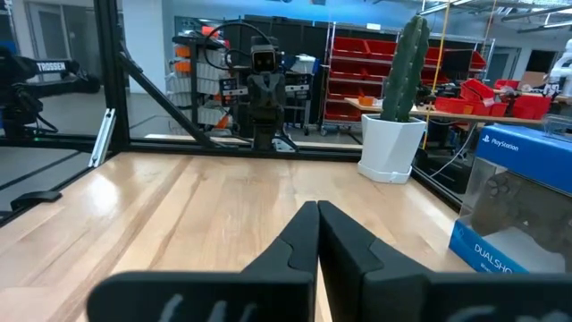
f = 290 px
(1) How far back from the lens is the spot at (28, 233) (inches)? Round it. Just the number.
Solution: 15
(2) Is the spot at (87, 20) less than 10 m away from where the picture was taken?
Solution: Yes
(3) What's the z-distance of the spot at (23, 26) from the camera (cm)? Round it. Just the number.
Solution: 430
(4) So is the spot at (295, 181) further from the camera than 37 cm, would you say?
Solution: Yes
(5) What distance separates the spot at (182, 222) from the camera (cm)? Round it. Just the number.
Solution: 44
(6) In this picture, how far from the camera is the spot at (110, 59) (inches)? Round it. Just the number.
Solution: 25
